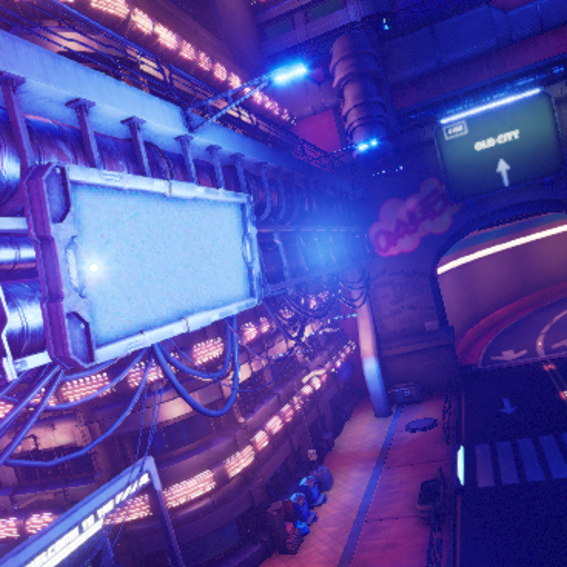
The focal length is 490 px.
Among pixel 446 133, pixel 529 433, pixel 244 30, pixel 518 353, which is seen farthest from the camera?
pixel 244 30

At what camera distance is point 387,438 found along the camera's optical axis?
95.8ft

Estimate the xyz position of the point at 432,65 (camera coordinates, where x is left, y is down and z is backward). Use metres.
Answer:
(-10.75, -15.46, -35.04)

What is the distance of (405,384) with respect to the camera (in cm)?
3463

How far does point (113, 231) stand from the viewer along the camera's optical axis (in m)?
8.89

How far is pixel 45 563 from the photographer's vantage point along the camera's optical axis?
10.4 meters

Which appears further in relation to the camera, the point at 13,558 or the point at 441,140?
the point at 441,140

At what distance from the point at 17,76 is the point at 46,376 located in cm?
473

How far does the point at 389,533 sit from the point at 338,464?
27.6ft

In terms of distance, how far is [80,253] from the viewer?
8103 millimetres

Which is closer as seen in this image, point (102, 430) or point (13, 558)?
point (13, 558)

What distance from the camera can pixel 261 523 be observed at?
2077cm

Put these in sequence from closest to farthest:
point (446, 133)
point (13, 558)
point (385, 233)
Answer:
point (13, 558) → point (446, 133) → point (385, 233)

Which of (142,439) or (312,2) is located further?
(312,2)

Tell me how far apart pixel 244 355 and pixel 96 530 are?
1250 cm

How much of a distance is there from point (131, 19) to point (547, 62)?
27336 millimetres

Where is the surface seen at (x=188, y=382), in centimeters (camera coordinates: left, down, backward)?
(361, 394, -1958)

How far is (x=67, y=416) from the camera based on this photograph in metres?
19.3

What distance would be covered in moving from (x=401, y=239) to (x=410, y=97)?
10.5 m

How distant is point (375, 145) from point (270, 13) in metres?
23.6

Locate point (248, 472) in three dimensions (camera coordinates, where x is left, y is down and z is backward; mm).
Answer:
(1394, 8120, -20976)

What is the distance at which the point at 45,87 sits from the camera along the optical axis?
8.67 meters

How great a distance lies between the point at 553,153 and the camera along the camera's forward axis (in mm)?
30791
